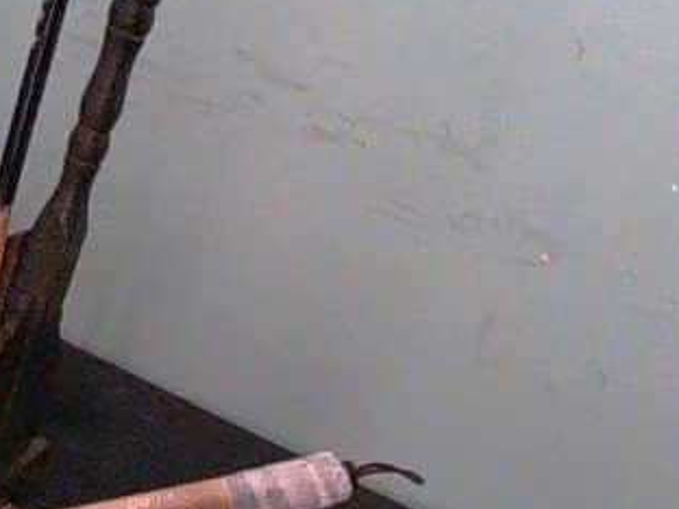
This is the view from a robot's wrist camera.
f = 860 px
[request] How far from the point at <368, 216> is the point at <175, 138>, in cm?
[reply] 10.8
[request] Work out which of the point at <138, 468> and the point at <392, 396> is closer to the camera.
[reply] point at <138, 468>
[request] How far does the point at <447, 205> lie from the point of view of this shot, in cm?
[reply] 43.1
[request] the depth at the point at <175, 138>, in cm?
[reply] 44.8
